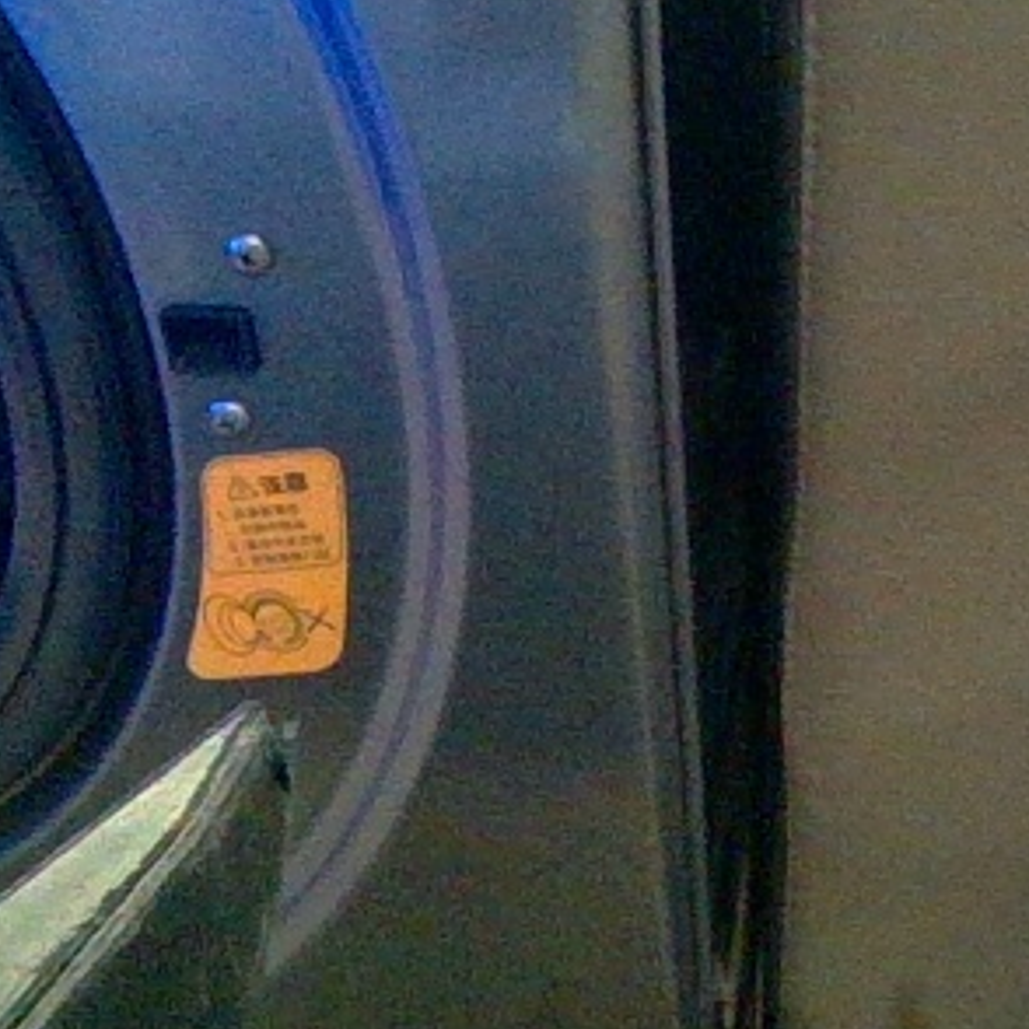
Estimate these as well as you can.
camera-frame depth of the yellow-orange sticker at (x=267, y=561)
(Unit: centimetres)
That's 30.4 cm.

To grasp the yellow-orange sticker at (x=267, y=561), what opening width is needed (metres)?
Somewhere near 0.034 m.

